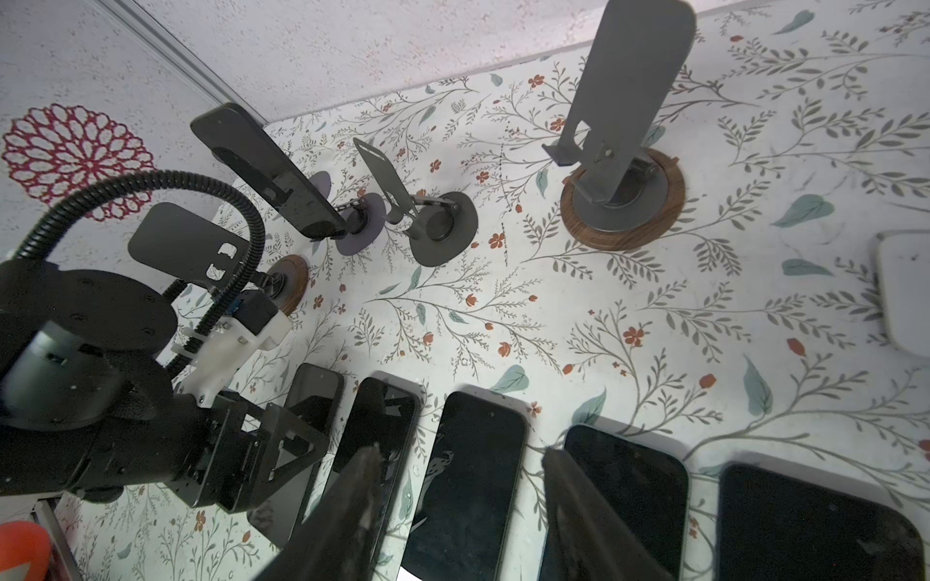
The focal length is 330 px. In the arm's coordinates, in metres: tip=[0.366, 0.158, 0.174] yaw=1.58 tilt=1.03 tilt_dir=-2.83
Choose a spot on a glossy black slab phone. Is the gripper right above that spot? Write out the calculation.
Glossy black slab phone: at (799, 531)
Where the gripper would land: (565, 467)
Offset right in the image: about 0.111 m
Offset up in the image: about -0.027 m
Image right, in the arm's axes = (cos(yaw), sin(yaw)) = (cos(1.58), sin(1.58)) = (-0.009, 1.000)
Image up, in the arm's axes = (-sin(yaw), cos(yaw)) = (-1.000, -0.009)
Move = offset right * image right + offset up * image up = 0.111 * (-0.009, 1.000) + (-0.027) * (-1.000, -0.009) = (0.026, 0.111) m
Goal = tip + move = (0.366, 0.158) + (0.026, 0.111) = (0.392, 0.269) m
Distance to move = sqrt(0.026^2 + 0.111^2) = 0.114 m
Lined up (within 0.02 m)? 0.114 >= 0.02, so no
